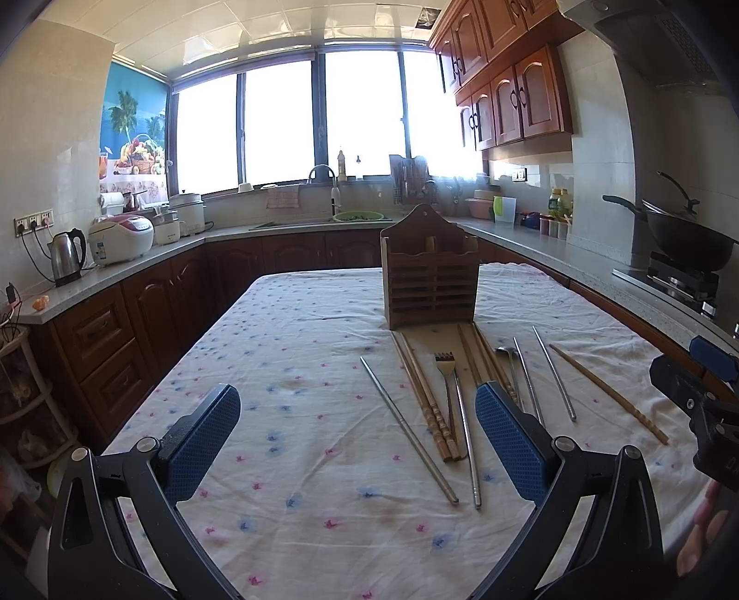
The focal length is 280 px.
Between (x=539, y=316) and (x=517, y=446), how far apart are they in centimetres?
45.9

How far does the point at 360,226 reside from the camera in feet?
4.767

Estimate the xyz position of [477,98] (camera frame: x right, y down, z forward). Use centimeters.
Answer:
(77.5, -129.8, 133.9)

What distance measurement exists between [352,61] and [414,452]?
2542 millimetres

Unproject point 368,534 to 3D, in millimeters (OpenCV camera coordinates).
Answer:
(9, 154, 143)

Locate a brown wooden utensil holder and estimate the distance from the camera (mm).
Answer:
(428, 273), 405 mm

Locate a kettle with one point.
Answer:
(67,252)

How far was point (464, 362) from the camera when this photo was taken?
335 mm

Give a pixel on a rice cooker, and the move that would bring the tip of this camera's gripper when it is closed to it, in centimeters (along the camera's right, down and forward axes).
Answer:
(121,237), offset (-100.5, -31.9, 76.5)

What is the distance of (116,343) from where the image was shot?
76.6 centimetres

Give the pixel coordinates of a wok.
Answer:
(684, 243)

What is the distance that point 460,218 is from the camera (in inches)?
64.66

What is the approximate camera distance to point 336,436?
236mm

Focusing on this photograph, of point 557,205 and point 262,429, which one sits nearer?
point 262,429

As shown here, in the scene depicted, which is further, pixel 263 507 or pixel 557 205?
pixel 557 205

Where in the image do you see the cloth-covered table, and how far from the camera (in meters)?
(296, 416), 0.261 meters

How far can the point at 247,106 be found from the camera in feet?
5.936

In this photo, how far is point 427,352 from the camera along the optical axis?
361 mm

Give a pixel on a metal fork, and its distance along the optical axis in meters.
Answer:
[445,364], 0.317 meters

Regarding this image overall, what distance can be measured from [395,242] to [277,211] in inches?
67.54

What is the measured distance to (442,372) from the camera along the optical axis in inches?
12.06

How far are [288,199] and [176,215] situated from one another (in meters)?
0.797

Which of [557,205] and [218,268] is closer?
[557,205]
